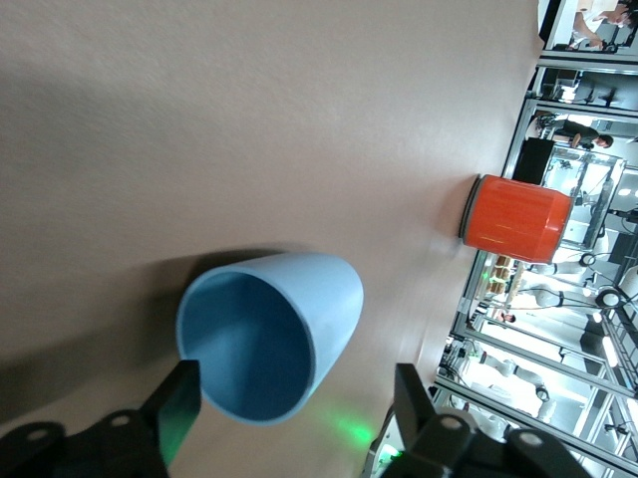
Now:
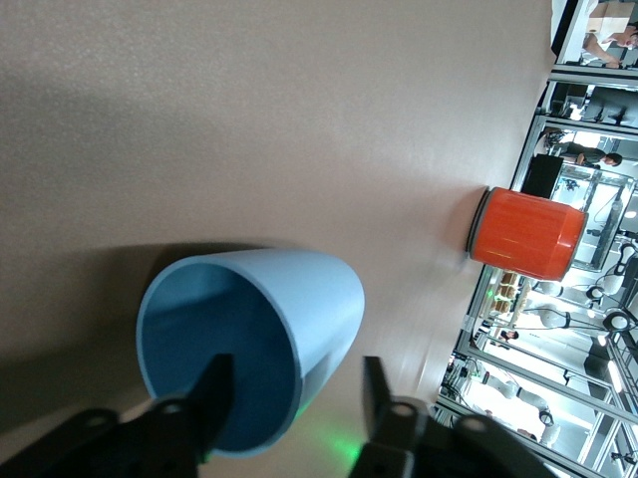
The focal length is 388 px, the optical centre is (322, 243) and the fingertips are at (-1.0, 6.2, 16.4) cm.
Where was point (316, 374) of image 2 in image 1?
[326, 359]
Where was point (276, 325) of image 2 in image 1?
[293, 321]
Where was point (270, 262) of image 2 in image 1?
[285, 267]
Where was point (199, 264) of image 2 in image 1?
[227, 272]
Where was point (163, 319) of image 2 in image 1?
[196, 318]
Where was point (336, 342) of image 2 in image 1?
[342, 331]
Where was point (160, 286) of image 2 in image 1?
[194, 293]
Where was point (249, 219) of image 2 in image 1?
[263, 227]
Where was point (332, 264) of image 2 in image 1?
[335, 264]
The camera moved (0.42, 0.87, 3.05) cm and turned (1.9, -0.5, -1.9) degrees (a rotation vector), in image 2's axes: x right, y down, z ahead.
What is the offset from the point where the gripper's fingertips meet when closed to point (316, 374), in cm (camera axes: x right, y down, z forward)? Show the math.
Match in image 1: (326, 359)
Lens distortion: small
Without the rotation = (326, 359) rotated by (-1.9, 0.5, 1.9) degrees = (325, 373)
Disparity in x = 325 - 316 = 9 px, too small to triangulate
Depth: about 15.0 cm
Right of the camera = (x - centre x) * depth / focal length = (316 - 322) * 15.0 / 388 = -0.2 cm
Down from the camera = (y - centre y) * depth / focal length = (374 - 243) * 15.0 / 388 = 5.1 cm
From the fingertips = (right, down, depth) - fingertips = (-0.2, 5.1, 15.0) - (-1.0, 6.2, 16.4) = (0.8, -1.1, -1.4) cm
Would closing now pinch that exact spot? maybe
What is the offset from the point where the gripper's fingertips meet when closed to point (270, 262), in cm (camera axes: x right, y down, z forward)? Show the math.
Match in image 1: (285, 267)
Lens distortion: small
Without the rotation = (285, 267) rotated by (-1.9, 0.5, 1.9) degrees = (287, 279)
Disparity in x = 287 - 270 = 17 px
Pixels from centre = 287 - 322 = -35 px
Depth = (focal length * move right - pixels from centre * move ahead) / disparity = (388 * 0.42 - (-35) * 3.05) / 17 = (162.96 - (-106.75)) / 17 = 269.71 / 17 = 15.9 cm
Right of the camera = (x - centre x) * depth / focal length = (270 - 322) * 15.9 / 388 = -2.1 cm
Down from the camera = (y - centre y) * depth / focal length = (262 - 243) * 15.9 / 388 = 0.8 cm
From the fingertips = (right, down, depth) - fingertips = (-2.1, 0.8, 15.9) - (-1.0, 6.2, 16.4) = (-1.1, -5.4, -0.5) cm
Would closing now pinch that exact spot? no
